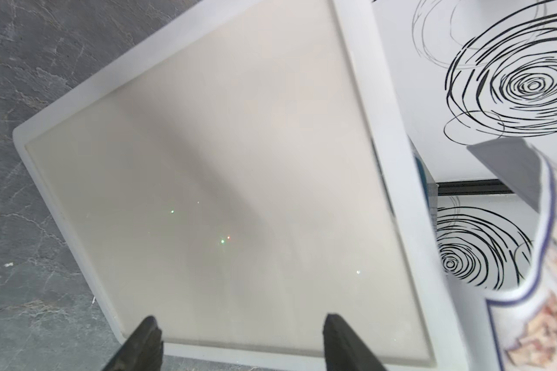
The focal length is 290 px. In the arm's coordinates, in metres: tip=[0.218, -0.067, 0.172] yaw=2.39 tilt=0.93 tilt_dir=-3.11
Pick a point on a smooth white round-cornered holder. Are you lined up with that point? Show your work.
Smooth white round-cornered holder: pixel (222, 169)
Spot straight below the gripper: (102, 258)
Error right in the image ≈ 0.014 m
Error up in the image ≈ 0.048 m
Image right, in the arm's axes = (cos(yaw), sin(yaw)) = (cos(2.39), sin(2.39)) = (-0.731, 0.683)
Image up, in the arm's axes = (-sin(yaw), cos(yaw)) = (-0.683, -0.731)
Move = error right × image right + error up × image up = 0.014 × (-0.731, 0.683) + 0.048 × (-0.683, -0.731) = (-0.043, -0.026) m
Goal = tip + move = (0.218, -0.067) + (-0.043, -0.026) = (0.175, -0.093) m
Length of the move = √((-0.043)² + (-0.026)²) = 0.050 m
Lined up (within 0.02 m)? 0.050 ≥ 0.02, so no
